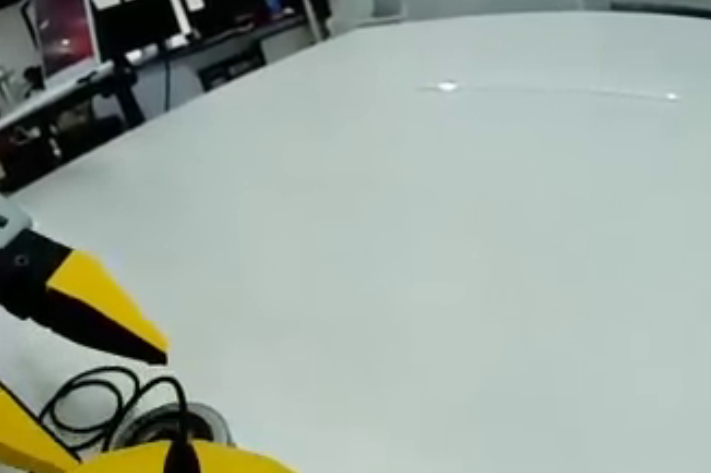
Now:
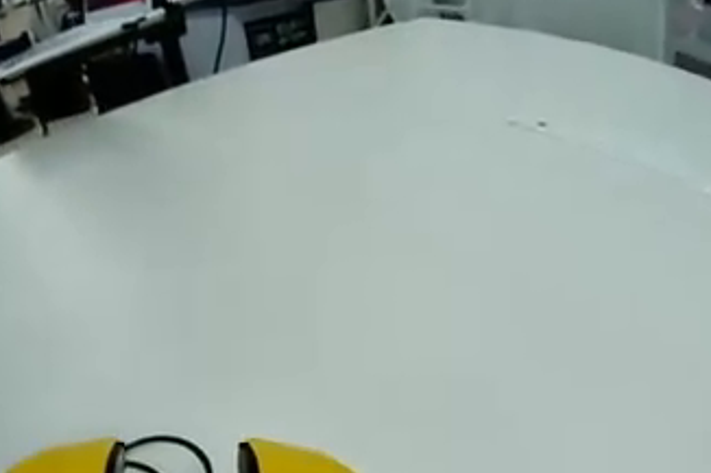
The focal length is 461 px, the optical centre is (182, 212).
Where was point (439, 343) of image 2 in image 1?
[356, 249]
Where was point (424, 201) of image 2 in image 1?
[344, 162]
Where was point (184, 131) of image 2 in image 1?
[143, 160]
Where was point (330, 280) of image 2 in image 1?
[264, 229]
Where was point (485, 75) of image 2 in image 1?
[407, 61]
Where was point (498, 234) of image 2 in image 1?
[408, 169]
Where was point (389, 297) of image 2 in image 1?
[313, 229]
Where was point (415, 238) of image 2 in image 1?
[335, 188]
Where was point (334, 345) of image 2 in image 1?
[269, 268]
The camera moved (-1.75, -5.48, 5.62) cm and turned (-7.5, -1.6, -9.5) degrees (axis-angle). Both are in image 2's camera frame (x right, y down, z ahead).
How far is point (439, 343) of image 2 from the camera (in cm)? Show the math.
In image 1: (356, 249)
Lens distortion: too large to triangulate
Estimated depth ≈ 18.1 cm
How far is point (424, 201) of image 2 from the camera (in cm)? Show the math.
In image 1: (344, 162)
Lens distortion: too large to triangulate
Estimated depth ≈ 28.2 cm
